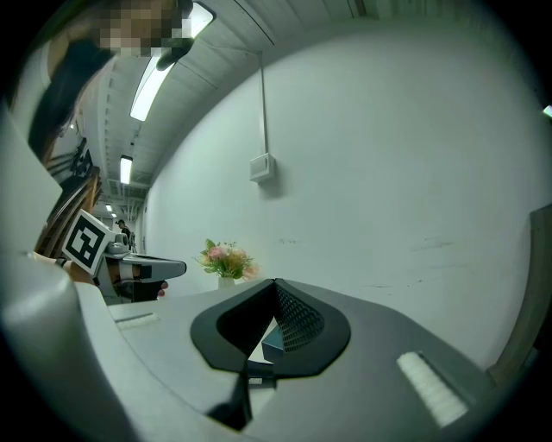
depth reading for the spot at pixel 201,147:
838 millimeters
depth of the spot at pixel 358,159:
306 millimeters
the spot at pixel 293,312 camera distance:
78 millimeters
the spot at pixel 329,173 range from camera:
350 millimeters
